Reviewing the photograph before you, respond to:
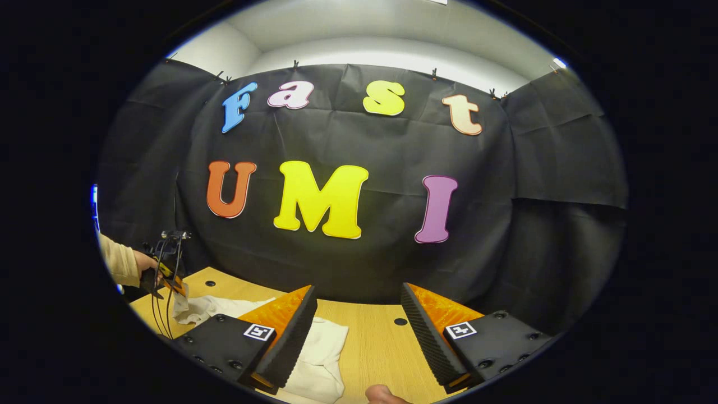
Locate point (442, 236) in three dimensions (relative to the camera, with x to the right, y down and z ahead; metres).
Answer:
(0.354, 0.143, 0.698)

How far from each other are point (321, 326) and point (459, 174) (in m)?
0.892

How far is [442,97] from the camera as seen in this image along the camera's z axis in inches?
27.20

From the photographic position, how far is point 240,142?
677mm

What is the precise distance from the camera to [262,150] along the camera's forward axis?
27.23 inches

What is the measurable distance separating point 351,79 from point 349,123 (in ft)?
1.065

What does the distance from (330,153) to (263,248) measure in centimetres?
55.2

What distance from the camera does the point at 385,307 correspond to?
694 mm

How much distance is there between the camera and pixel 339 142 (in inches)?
27.77

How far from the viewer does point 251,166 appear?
2.245ft

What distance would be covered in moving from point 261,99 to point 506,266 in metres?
1.546

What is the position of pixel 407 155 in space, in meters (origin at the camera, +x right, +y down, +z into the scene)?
(0.201, -0.244, 0.699)

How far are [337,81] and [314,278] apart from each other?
3.593 feet

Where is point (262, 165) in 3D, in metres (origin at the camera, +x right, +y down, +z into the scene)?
(-0.429, -0.206, 0.693)

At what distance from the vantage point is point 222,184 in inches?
26.70

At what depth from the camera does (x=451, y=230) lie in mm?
698

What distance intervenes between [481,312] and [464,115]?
1155mm

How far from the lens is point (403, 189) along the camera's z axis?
695 millimetres
